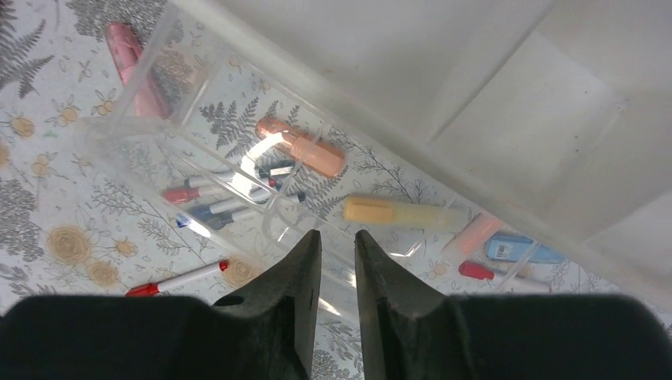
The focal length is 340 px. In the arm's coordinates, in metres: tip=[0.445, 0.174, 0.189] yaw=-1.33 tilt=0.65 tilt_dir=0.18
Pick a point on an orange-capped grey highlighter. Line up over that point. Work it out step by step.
Orange-capped grey highlighter: at (322, 157)
Where the gripper would land: (330, 173)
Error right in the picture ≈ -0.007 m
Error up in the picture ≈ 0.014 m
Picture right, in the arm's axes = (cos(yaw), sin(yaw)) = (cos(-1.33), sin(-1.33)) = (0.238, -0.971)
Picture up, in the arm's axes = (-sin(yaw), cos(yaw)) = (0.971, 0.238)
Move = error right × picture right + error up × picture up = -0.007 × (0.238, -0.971) + 0.014 × (0.971, 0.238) = (0.012, 0.010) m
New position = tip + move = (0.445, 0.174) + (0.012, 0.010) = (0.457, 0.184) m
Length of the move = √(0.012² + 0.010²) = 0.016 m
Lined up already (within 0.02 m)? 0.016 < 0.02, so yes
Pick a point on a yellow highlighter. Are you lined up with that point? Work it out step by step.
Yellow highlighter: at (364, 210)
Where the gripper would land: (330, 173)
Error right in the picture ≈ 0.031 m
Error up in the picture ≈ -0.036 m
Picture right, in the arm's axes = (cos(yaw), sin(yaw)) = (cos(-1.33), sin(-1.33)) = (0.238, -0.971)
Picture up, in the arm's axes = (-sin(yaw), cos(yaw)) = (0.971, 0.238)
Move = error right × picture right + error up × picture up = 0.031 × (0.238, -0.971) + (-0.036) × (0.971, 0.238) = (-0.028, -0.039) m
New position = tip + move = (0.445, 0.174) + (-0.028, -0.039) = (0.417, 0.135) m
Length of the move = √((-0.028)² + (-0.039)²) = 0.048 m
Lined up (within 0.02 m)? 0.048 ≥ 0.02, so no
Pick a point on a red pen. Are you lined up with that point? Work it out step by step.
Red pen: at (183, 279)
Where the gripper would land: (330, 173)
Error right in the picture ≈ -0.149 m
Error up in the picture ≈ -0.107 m
Picture right, in the arm's axes = (cos(yaw), sin(yaw)) = (cos(-1.33), sin(-1.33)) = (0.238, -0.971)
Picture up, in the arm's axes = (-sin(yaw), cos(yaw)) = (0.971, 0.238)
Move = error right × picture right + error up × picture up = -0.149 × (0.238, -0.971) + (-0.107) × (0.971, 0.238) = (-0.139, 0.119) m
New position = tip + move = (0.445, 0.174) + (-0.139, 0.119) = (0.306, 0.293) m
Length of the move = √((-0.139)² + 0.119²) = 0.183 m
Lined up (within 0.02 m)? 0.183 ≥ 0.02, so no
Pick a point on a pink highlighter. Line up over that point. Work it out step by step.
Pink highlighter: at (150, 104)
Where the gripper would land: (330, 173)
Error right in the picture ≈ -0.155 m
Error up in the picture ≈ 0.063 m
Picture right, in the arm's axes = (cos(yaw), sin(yaw)) = (cos(-1.33), sin(-1.33)) = (0.238, -0.971)
Picture up, in the arm's axes = (-sin(yaw), cos(yaw)) = (0.971, 0.238)
Move = error right × picture right + error up × picture up = -0.155 × (0.238, -0.971) + 0.063 × (0.971, 0.238) = (0.024, 0.165) m
New position = tip + move = (0.445, 0.174) + (0.024, 0.165) = (0.469, 0.339) m
Length of the move = √(0.024² + 0.165²) = 0.167 m
Lined up already (within 0.02 m)? 0.167 ≥ 0.02, so no
